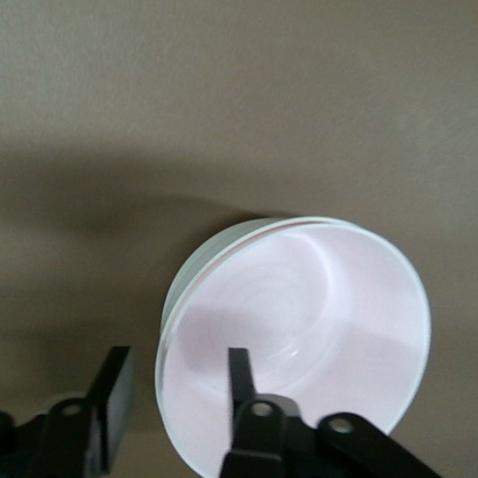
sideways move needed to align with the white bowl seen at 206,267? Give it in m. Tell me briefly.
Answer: About 0.010 meters to the right.
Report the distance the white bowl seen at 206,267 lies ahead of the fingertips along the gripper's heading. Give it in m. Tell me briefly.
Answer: Around 0.018 meters to go.
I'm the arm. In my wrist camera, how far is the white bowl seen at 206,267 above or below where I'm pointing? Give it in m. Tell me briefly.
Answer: About 0.035 meters up.
